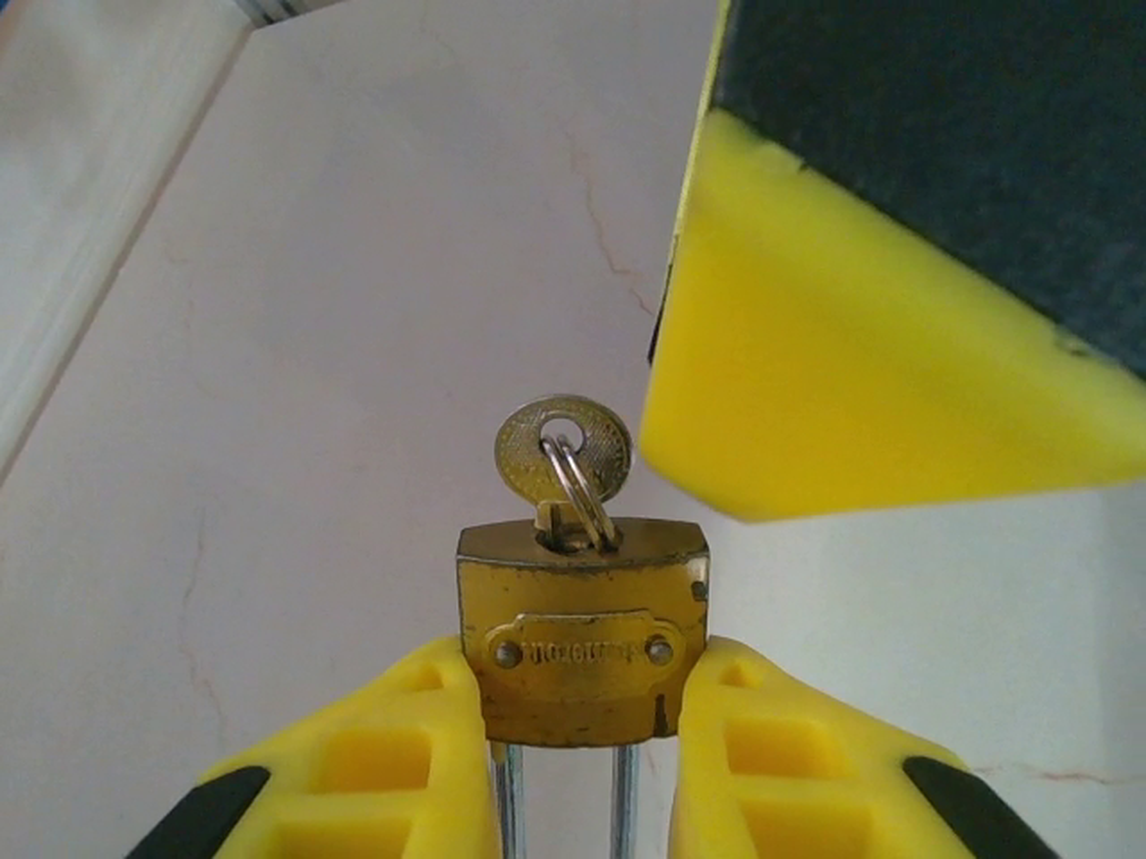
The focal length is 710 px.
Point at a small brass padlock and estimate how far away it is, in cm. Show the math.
Position in the image: (582, 636)
Edge pixels: (457, 571), (708, 571)
Apparent span = 708 − 457 = 251 px
Actual span ≈ 2.9 cm
Distance = focal length × actual span / apparent span = 710 × 2.9 / 251 = 8.2 cm
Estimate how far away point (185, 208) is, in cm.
51.3
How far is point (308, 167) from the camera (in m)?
0.461
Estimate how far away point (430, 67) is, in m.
0.447
